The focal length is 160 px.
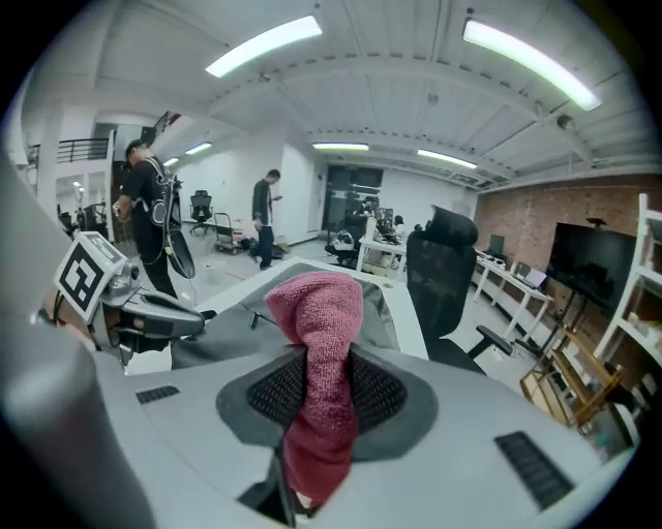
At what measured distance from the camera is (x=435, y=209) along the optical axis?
60.5 cm

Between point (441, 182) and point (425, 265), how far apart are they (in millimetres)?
4701

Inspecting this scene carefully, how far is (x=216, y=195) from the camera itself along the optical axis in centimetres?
344.4

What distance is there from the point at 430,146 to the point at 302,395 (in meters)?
4.039

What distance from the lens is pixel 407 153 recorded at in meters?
3.113

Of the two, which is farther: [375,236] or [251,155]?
[251,155]

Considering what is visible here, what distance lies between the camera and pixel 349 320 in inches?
3.66

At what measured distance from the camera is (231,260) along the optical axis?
259.2 cm

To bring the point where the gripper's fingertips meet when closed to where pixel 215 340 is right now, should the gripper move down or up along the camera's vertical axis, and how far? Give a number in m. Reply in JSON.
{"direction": "down", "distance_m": 0.048}

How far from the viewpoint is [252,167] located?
2946 millimetres

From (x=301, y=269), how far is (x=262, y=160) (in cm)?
362.6

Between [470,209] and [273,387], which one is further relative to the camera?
[470,209]

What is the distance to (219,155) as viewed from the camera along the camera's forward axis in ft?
10.147

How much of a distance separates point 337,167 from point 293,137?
2219 millimetres

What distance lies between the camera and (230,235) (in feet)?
9.097

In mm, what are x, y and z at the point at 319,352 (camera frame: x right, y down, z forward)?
(-6, 49, 85)

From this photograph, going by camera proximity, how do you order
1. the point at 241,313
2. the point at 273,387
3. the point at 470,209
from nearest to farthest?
1. the point at 273,387
2. the point at 241,313
3. the point at 470,209

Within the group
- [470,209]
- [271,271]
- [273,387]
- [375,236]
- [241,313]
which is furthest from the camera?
[470,209]

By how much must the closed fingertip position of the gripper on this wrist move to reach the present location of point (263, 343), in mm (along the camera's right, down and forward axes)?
(-95, 63, 111)

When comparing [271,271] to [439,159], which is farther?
[439,159]

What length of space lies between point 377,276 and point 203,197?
4279 mm

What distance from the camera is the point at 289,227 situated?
3688 mm

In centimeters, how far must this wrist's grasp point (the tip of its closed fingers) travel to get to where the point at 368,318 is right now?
22.6

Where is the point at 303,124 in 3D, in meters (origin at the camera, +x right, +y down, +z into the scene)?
(-0.557, -3.108, 2.635)

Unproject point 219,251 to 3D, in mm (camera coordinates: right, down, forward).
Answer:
(-2316, -360, 2902)

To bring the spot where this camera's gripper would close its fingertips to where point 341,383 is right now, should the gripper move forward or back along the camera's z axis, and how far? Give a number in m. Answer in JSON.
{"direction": "back", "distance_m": 0.022}

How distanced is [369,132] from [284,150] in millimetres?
1844
